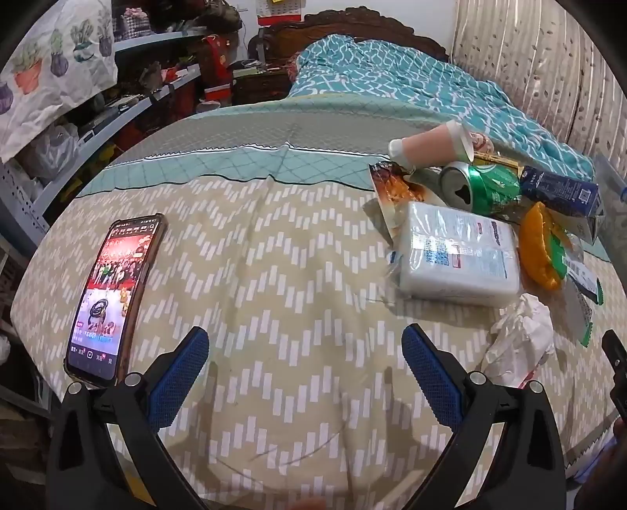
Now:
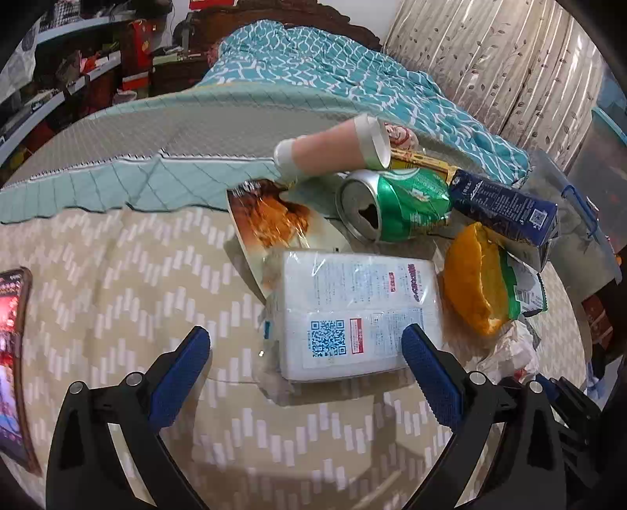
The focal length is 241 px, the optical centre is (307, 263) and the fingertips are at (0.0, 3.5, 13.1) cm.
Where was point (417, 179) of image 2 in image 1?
[495, 172]
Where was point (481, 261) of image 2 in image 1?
[542, 226]
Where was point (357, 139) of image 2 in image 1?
[450, 138]
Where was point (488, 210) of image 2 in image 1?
[549, 194]
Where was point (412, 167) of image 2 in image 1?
[490, 164]
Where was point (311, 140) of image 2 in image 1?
[416, 139]
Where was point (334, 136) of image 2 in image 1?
[432, 135]
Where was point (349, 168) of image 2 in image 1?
[445, 161]
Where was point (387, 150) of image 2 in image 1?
[471, 149]
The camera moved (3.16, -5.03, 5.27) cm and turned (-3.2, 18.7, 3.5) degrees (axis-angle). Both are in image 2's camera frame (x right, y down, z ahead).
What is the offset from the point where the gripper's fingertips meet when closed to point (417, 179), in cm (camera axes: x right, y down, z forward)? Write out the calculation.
Same point in image 1: (495, 172)
Lens distortion: too large to triangulate
Depth ≈ 19.8 cm
Right of the camera ≈ 10.2 cm
Down from the camera ≈ -7.8 cm
Offset = (right, down, depth) − fingertips = (10.2, -7.8, 19.8) − (0.0, 3.5, 13.1) = (10.2, -11.3, 6.7) cm
Would closing now pinch that exact spot? no
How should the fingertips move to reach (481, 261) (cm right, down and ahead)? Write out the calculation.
Same point in image 1: (542, 226)
Lens distortion: too large to triangulate
Depth ≈ 13.6 cm
Right of the camera ≈ 12.1 cm
Down from the camera ≈ -0.1 cm
Offset = (right, down, depth) − fingertips = (12.1, -0.1, 13.6) − (0.0, 3.5, 13.1) = (12.1, -3.6, 0.5) cm
Would closing now pinch that exact spot? no
